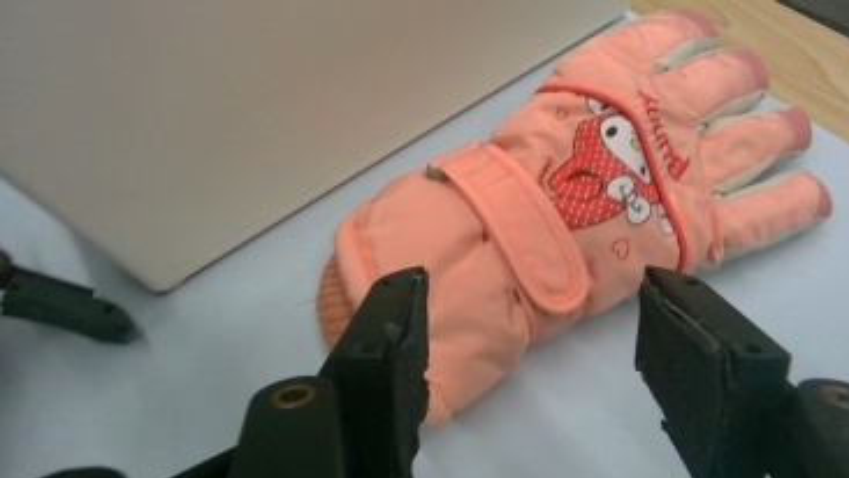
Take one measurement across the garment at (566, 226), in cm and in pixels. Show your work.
Physical size ≈ 7.6 cm
Opposite edges: (509, 118), (609, 307)
Size in the image = √((609 - 509)² + (307 - 118)²) = 214 px
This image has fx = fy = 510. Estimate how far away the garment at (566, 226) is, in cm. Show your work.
Distance from the camera = focal length × physical size / size in the image = 510 × 7.6 / 214 = 18.1 cm
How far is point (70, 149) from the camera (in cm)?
15.3
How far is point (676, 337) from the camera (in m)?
0.085
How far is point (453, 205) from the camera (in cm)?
16.3
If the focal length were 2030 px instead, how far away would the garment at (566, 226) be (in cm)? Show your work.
Distance from the camera = focal length × physical size / size in the image = 2030 × 7.6 / 214 = 72.1 cm
